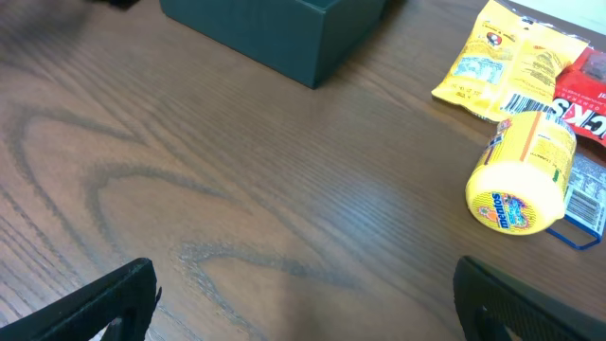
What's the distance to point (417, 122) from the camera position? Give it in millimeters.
Approximately 295 millimeters.
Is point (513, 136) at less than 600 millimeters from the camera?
Yes
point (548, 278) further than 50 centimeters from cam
No
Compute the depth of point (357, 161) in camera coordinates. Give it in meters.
Estimated at 0.260 meters.
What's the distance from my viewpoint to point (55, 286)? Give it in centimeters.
I'd say 18.1 centimeters.
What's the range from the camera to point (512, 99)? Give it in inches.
11.2 inches.
